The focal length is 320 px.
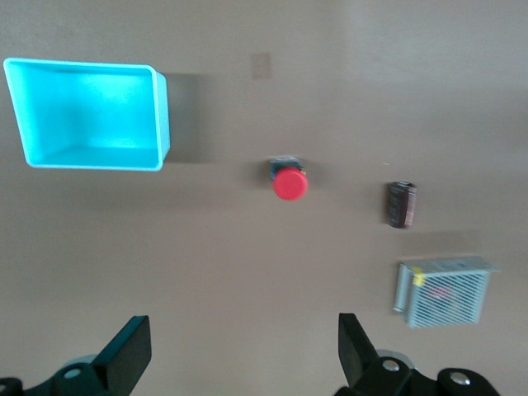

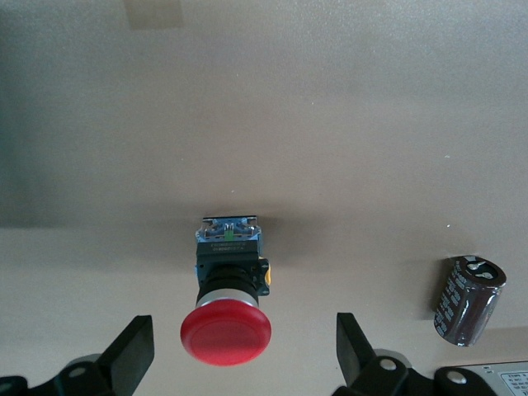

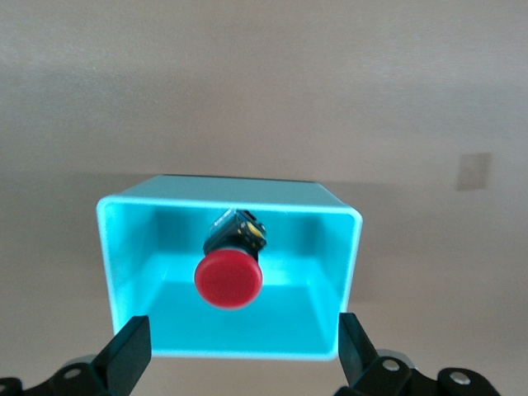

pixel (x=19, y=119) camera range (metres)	0.220
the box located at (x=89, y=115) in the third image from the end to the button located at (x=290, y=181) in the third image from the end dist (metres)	0.262
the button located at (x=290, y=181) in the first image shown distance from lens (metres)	0.358
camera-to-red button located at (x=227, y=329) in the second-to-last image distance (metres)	0.128
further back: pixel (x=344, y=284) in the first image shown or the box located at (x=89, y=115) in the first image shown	pixel (x=344, y=284) in the first image shown
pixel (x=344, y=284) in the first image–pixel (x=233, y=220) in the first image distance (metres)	0.204
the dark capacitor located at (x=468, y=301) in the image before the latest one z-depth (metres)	0.208
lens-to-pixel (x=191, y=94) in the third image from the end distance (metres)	0.392
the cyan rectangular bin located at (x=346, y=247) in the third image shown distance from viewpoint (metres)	0.190
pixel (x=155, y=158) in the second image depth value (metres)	0.171
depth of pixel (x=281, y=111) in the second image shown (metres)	0.163
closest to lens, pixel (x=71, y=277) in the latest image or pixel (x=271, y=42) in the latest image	pixel (x=271, y=42) in the latest image
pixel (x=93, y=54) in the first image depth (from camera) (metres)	0.372
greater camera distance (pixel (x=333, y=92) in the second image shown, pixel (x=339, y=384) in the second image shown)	pixel (x=339, y=384) in the second image shown
